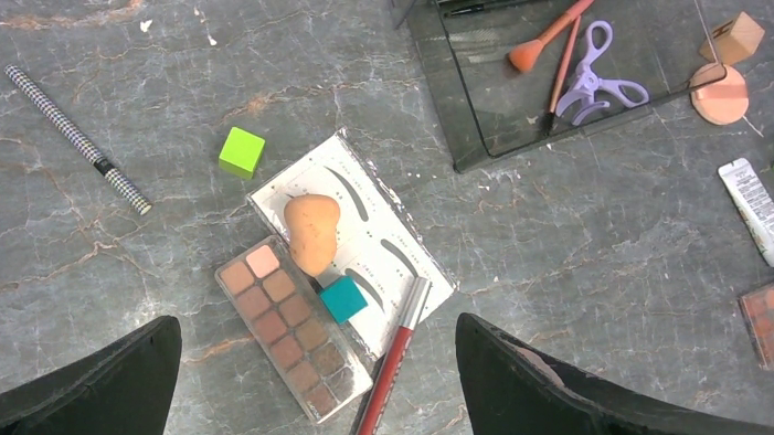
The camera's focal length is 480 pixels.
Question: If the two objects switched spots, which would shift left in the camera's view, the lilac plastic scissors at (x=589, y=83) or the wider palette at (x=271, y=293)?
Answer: the lilac plastic scissors

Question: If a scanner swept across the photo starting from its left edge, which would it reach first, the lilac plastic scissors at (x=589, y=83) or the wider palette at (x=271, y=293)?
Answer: the wider palette

